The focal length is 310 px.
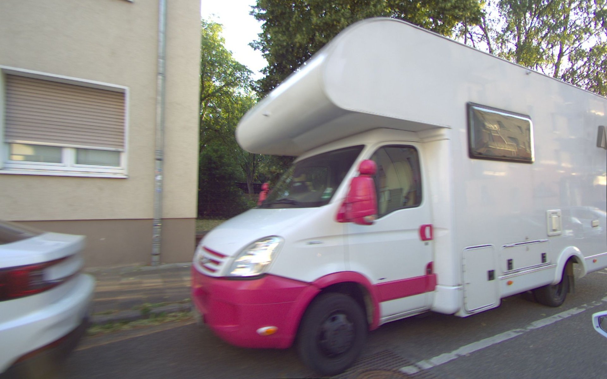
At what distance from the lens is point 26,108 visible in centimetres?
516

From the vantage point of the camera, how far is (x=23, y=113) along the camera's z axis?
514 centimetres

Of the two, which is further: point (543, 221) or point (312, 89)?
point (543, 221)

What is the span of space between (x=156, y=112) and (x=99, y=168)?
4.65 feet

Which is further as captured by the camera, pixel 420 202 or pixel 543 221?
pixel 543 221

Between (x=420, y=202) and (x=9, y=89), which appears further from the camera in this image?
(x=9, y=89)

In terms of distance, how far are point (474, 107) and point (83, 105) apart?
6.28 metres

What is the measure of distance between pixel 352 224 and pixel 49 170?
18.6 feet

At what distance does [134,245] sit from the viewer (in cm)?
574

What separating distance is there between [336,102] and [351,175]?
1.96ft

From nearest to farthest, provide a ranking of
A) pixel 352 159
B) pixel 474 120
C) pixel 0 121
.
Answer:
pixel 352 159
pixel 474 120
pixel 0 121

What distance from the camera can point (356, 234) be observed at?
2.80 metres

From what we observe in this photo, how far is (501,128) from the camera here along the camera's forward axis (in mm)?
3930

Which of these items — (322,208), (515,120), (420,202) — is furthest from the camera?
(515,120)

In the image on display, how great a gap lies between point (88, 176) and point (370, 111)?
5.08 m

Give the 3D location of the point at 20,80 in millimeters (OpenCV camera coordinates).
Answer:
(-4722, -1768, 5154)

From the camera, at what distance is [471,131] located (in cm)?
361

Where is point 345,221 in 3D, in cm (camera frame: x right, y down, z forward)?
(30, 22, 235)

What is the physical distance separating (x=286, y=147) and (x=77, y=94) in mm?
4103

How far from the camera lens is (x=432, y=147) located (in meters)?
3.18

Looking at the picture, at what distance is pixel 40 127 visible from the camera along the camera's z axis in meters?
5.24

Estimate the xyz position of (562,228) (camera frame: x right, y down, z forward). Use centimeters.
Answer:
(366, 50, 444)

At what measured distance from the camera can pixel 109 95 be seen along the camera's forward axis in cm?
576
